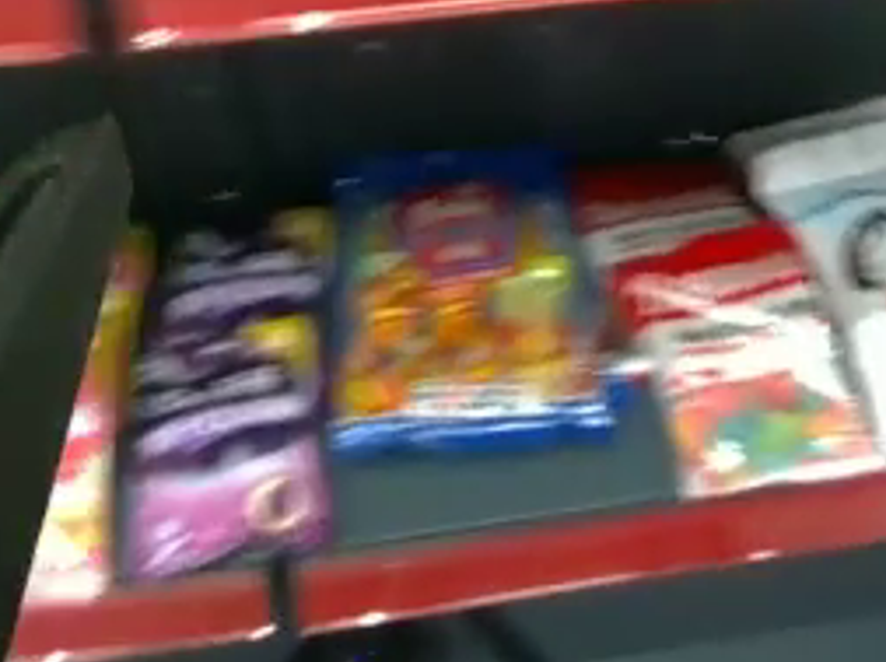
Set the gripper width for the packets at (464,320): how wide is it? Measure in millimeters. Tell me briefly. 172 mm or so.
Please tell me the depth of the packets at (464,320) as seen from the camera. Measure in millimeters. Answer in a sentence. The camera is 702 mm from the packets at (464,320).
